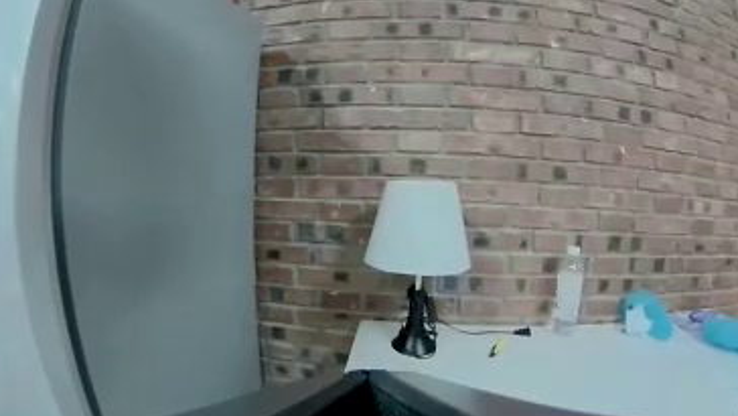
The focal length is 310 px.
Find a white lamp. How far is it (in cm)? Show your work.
Location: (418, 238)
Endpoints: (372, 267), (469, 267)
Size in the image = 469 − 372 = 97 px
Physical size ≈ 18.5 cm
Distance = focal length × physical size / size in the image = 310 × 18.5 / 97 = 59.1 cm
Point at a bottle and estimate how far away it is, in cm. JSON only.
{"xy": [570, 276], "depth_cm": 65.9}
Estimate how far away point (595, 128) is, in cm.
66.7
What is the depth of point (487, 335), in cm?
69.6
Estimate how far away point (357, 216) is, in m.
0.767
